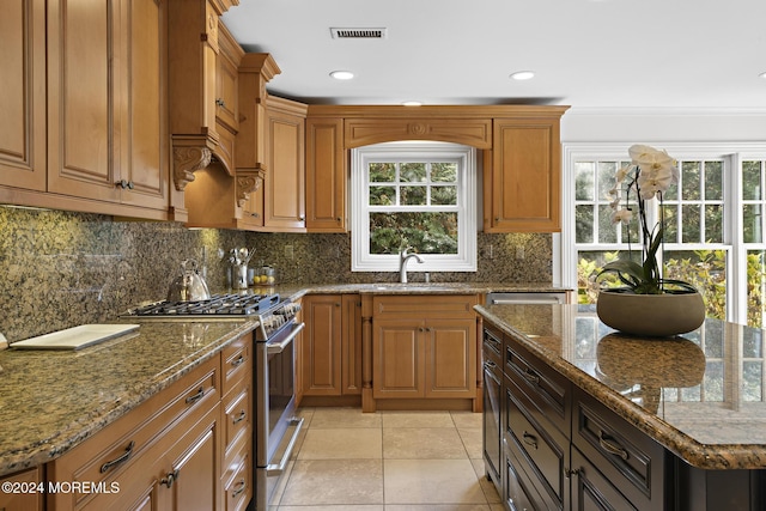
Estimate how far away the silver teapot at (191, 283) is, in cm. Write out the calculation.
Edges: (167, 294), (210, 294)
Real size ≈ 22.7 cm
Size in pixels = 210 - 167 = 43 px
Focal length ≈ 490 px
Depth = focal length × real size / size in pixels = 490 × 22.7 / 43 = 258.7 cm
